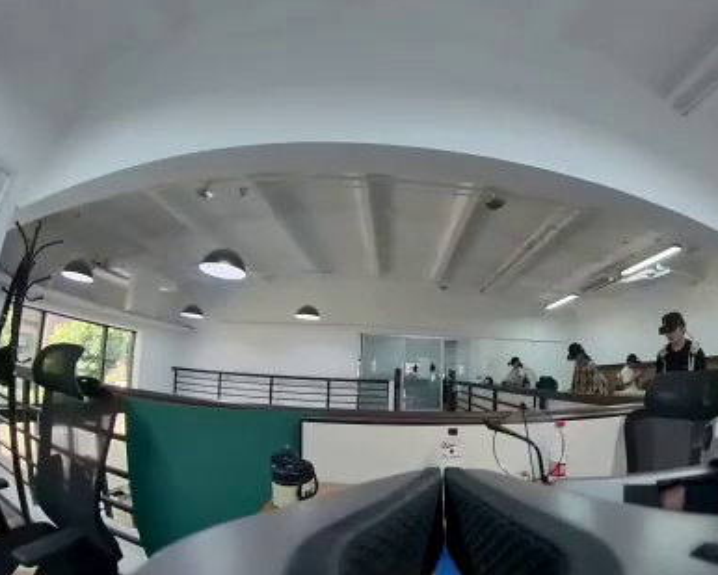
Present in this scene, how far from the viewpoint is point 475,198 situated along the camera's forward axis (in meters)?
3.171

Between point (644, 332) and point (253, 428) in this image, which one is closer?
point (253, 428)

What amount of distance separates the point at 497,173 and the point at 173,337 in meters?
7.236

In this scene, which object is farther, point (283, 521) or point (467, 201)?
point (467, 201)

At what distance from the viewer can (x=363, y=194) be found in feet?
12.238

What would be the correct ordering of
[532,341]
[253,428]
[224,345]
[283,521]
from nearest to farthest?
[283,521] → [253,428] → [532,341] → [224,345]

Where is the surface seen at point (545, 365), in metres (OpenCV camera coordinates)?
(3.908, 1.599, 4.875)

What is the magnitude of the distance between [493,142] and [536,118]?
36.9 centimetres

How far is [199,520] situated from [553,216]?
4.343m

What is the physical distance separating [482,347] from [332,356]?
3.134m

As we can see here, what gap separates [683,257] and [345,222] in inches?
205.79

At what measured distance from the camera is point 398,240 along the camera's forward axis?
15.727 feet

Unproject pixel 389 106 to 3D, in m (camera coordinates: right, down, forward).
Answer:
(0.112, -0.899, 1.311)

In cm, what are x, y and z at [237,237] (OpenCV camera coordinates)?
(-207.9, -87.1, 487.3)

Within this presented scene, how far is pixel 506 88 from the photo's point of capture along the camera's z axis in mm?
1305

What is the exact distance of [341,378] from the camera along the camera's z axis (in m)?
5.654

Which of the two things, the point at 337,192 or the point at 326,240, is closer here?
the point at 337,192

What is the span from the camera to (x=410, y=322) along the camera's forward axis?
5.637 meters

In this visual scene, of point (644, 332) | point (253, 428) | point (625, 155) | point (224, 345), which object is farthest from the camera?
point (224, 345)

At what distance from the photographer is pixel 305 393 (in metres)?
5.748

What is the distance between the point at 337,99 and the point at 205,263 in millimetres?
2187

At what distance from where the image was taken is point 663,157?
109.8 centimetres

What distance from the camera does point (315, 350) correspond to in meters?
5.893
